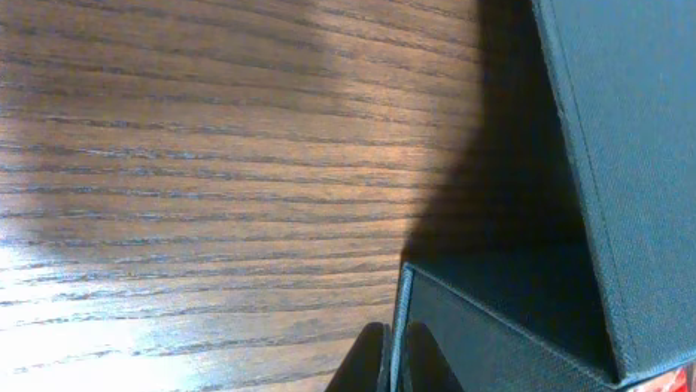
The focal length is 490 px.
Comparing the spot at (447,269) with the spot at (358,3), the nearer to the camera is the spot at (358,3).
The depth of the spot at (194,111) is 12.5 cm.
In camera coordinates, the spot at (21,203) has a depth of 11.3 cm.
The distance from the camera to the spot at (473,55) comes out to 16.0 cm.
Of the spot at (380,359) and the spot at (118,206), the one with the larger depth is the spot at (118,206).
